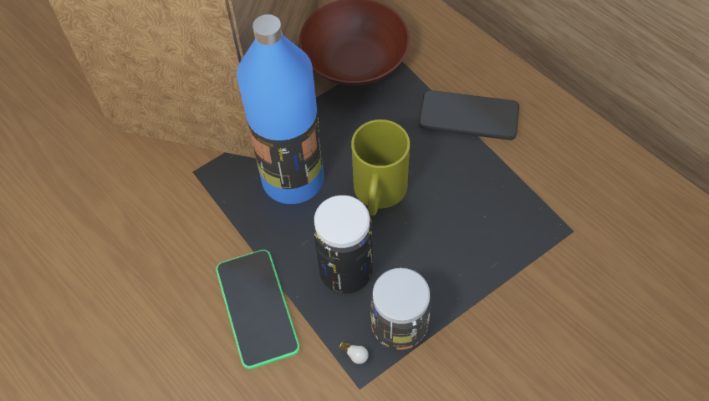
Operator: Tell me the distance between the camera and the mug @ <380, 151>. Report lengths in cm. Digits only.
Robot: 114.2
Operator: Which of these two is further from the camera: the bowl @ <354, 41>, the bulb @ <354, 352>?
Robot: bowl
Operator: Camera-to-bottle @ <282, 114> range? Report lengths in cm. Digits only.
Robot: 96.2
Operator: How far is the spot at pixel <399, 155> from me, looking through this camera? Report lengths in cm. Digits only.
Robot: 113.0
